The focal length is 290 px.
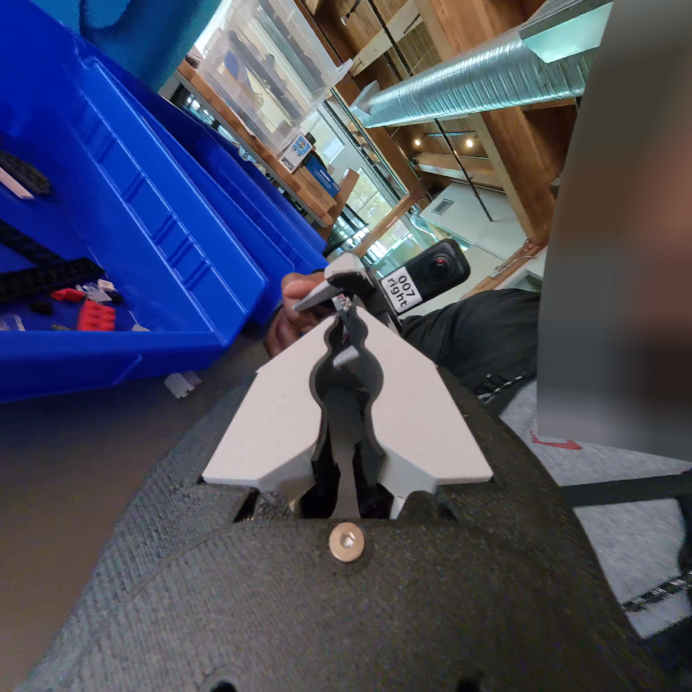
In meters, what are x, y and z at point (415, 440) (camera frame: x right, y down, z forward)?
(0.017, 0.024, 0.072)

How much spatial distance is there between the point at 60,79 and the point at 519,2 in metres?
4.238

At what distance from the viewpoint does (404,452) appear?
70mm

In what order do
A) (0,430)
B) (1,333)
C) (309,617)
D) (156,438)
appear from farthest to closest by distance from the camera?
(156,438) > (0,430) > (1,333) > (309,617)

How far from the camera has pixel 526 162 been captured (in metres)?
3.491

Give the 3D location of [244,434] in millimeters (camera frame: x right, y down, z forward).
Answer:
(-26, 23, 74)

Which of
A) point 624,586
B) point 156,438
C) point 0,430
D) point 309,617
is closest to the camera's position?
point 309,617

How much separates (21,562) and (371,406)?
5.67 inches

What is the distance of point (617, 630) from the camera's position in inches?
1.72

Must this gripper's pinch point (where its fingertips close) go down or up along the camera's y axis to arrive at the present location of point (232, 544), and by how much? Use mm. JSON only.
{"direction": "down", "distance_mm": 50}

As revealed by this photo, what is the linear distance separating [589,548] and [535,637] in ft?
0.073

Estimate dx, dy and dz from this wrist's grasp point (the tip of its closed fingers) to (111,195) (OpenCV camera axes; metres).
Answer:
(-0.186, -0.103, 0.077)

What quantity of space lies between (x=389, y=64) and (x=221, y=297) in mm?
6580

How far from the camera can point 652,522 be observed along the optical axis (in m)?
0.211

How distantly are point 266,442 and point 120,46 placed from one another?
468 mm

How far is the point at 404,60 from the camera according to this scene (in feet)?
12.802

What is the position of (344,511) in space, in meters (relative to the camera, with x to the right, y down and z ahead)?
(-0.001, 0.149, 0.262)

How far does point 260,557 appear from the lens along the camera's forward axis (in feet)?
0.159

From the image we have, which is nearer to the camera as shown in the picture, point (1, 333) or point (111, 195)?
point (1, 333)

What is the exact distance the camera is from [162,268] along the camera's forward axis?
215 millimetres

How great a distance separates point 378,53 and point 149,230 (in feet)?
20.315

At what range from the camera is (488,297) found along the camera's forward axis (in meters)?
0.428

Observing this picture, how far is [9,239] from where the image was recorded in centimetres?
18.3

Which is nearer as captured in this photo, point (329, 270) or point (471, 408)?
point (471, 408)

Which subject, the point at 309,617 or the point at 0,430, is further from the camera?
the point at 0,430

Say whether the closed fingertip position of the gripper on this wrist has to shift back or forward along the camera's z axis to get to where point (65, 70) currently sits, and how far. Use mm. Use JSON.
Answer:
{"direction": "forward", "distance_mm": 92}

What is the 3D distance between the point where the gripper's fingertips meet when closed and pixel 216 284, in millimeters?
109
